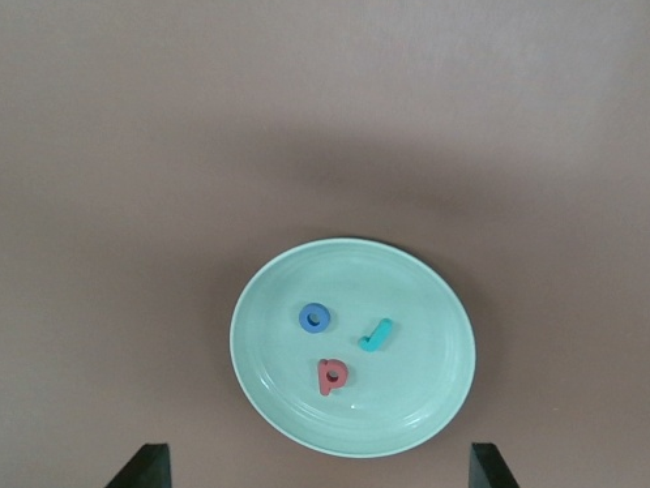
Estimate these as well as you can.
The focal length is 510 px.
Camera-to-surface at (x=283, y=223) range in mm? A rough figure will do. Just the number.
409
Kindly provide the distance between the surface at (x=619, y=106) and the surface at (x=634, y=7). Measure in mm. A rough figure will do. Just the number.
62
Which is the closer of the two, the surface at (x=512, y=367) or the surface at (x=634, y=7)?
surface at (x=634, y=7)
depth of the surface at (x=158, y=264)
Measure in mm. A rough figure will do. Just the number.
441
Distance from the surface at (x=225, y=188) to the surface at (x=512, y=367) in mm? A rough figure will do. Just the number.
277
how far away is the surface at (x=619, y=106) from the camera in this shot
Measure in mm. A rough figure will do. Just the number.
338
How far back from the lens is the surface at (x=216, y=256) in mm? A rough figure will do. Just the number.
429
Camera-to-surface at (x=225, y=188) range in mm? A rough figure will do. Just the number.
410
